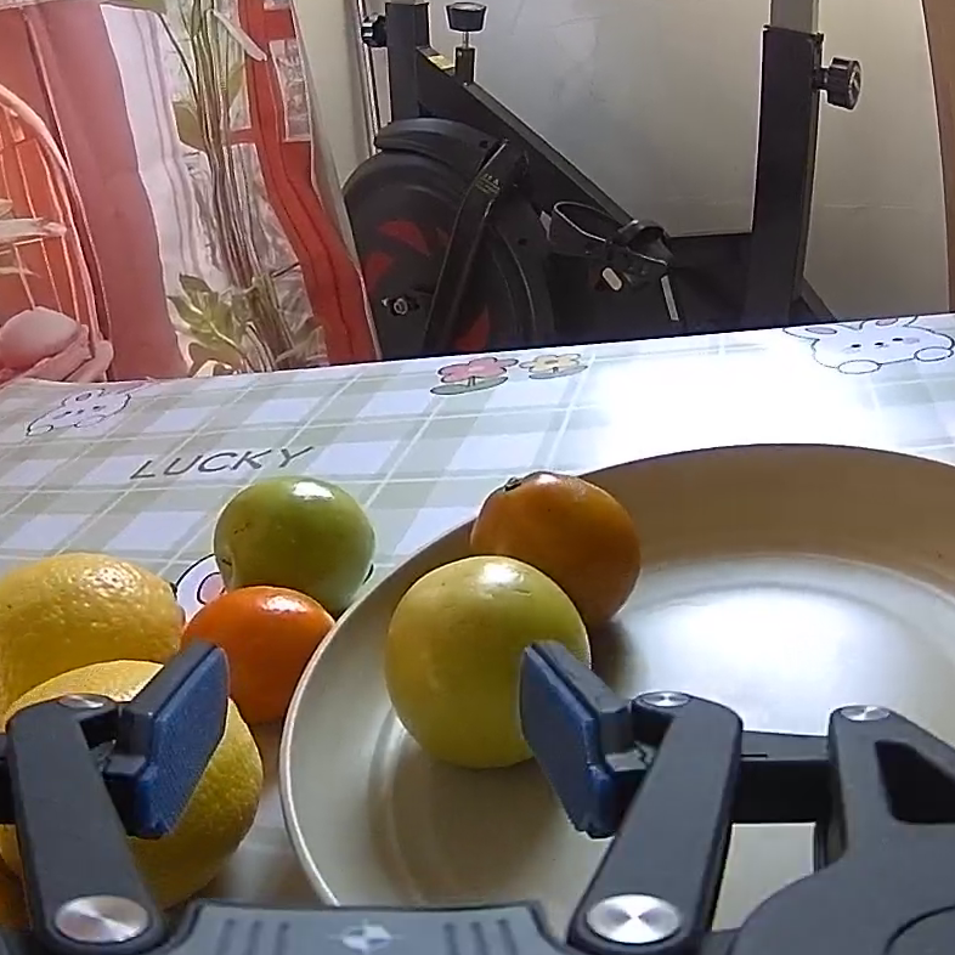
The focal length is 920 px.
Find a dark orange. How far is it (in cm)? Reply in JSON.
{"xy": [559, 527], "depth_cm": 21.5}
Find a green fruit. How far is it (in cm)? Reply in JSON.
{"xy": [293, 540], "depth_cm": 25.4}
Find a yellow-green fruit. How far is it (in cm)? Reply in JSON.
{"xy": [475, 654], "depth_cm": 18.0}
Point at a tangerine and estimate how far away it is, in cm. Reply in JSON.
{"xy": [261, 631], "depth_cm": 22.2}
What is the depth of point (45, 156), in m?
0.778
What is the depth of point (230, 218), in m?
1.065
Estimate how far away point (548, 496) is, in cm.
21.9
